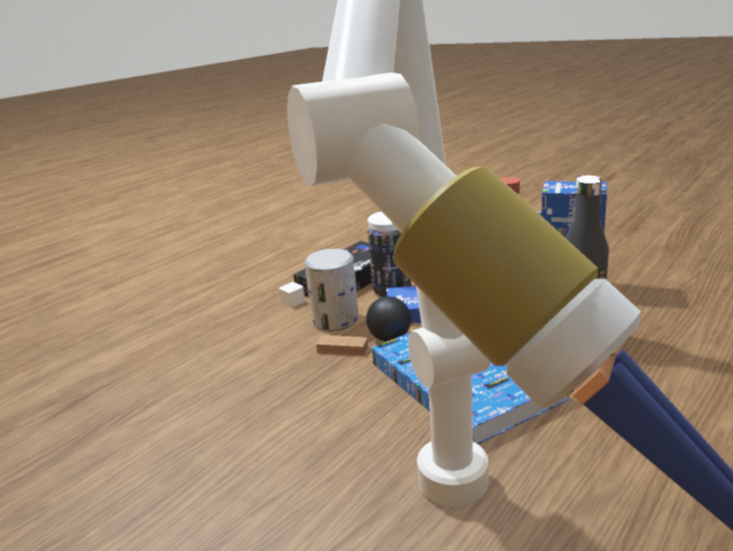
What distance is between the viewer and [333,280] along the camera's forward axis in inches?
36.77

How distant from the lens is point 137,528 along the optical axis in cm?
63.3

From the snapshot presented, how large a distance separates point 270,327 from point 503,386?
40.1cm

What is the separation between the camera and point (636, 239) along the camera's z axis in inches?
47.50

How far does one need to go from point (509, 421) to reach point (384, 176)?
1.575 ft

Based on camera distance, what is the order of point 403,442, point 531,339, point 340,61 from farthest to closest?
point 403,442, point 340,61, point 531,339

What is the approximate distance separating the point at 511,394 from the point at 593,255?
21.8 centimetres

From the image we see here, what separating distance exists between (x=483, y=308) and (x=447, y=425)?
13.06 inches

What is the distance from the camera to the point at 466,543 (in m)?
0.582

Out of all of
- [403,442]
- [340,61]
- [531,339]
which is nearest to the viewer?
[531,339]

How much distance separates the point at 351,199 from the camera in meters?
1.593

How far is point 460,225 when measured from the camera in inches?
11.66

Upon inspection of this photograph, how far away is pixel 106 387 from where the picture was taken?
0.878m

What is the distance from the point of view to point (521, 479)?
2.136ft

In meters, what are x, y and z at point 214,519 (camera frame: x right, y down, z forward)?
(-0.152, 0.245, 0.635)

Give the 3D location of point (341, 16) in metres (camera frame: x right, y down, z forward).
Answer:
(-0.015, -0.160, 0.390)

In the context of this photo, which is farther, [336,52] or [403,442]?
[403,442]

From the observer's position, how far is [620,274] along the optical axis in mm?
1070

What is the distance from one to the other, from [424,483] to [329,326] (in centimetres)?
37.8

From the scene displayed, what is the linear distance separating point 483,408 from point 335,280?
0.314 meters

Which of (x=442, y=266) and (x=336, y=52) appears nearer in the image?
(x=442, y=266)

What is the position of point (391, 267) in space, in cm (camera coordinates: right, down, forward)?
(4.1, -1.2, 103.3)
